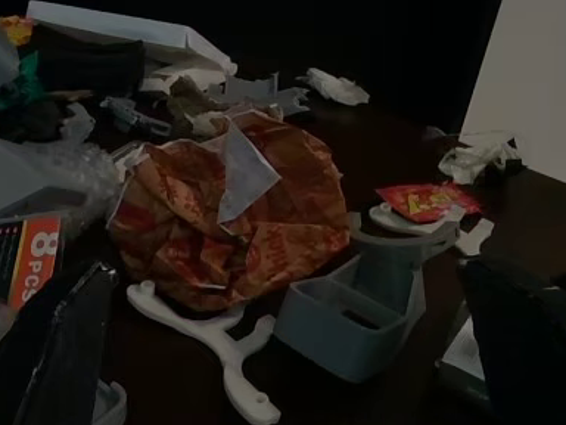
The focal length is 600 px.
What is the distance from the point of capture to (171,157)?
1.048 ft

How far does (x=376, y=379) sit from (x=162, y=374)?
103mm

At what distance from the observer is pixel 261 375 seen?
0.293 metres

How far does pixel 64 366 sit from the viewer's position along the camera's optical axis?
8.1 centimetres

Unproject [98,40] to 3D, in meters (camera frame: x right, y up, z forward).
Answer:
(-0.179, 0.168, 0.569)

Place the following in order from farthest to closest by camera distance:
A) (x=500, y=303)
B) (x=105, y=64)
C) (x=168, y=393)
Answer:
(x=105, y=64) > (x=168, y=393) > (x=500, y=303)

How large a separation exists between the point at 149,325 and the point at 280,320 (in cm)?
7.2

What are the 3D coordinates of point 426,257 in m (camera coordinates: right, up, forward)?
(0.085, -0.026, 0.367)

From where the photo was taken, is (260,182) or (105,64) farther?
(105,64)

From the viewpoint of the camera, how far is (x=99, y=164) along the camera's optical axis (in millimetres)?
382

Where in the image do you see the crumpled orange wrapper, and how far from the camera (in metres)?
(223, 208), 0.313 metres

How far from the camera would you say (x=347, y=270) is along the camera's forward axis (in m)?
0.346

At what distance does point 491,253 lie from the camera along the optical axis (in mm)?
409

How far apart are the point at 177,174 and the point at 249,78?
1.150 feet

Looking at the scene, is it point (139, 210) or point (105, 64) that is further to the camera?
point (105, 64)

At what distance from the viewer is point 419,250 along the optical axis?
355mm

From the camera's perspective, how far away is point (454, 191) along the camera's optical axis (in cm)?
47.9

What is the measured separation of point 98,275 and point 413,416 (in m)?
0.216
